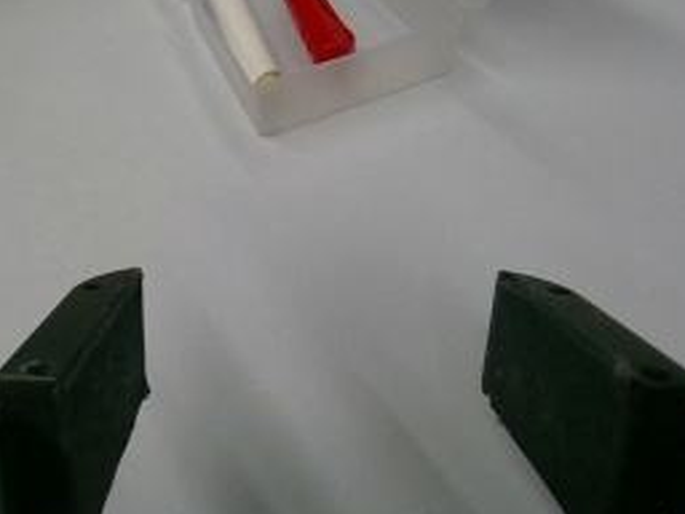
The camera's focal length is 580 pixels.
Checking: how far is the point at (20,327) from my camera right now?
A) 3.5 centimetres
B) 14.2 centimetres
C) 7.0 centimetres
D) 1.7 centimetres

B

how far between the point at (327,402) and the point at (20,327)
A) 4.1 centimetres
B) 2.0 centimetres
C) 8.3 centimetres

C

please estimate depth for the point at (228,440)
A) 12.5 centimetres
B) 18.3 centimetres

A

